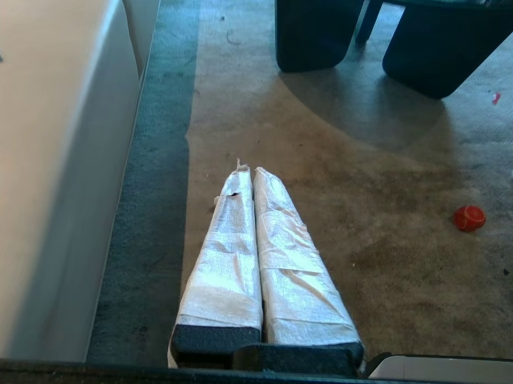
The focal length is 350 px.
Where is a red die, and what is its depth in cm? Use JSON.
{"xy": [469, 218], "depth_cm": 84.0}
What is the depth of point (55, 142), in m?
0.449
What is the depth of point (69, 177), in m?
0.449
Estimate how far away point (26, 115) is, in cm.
46.5
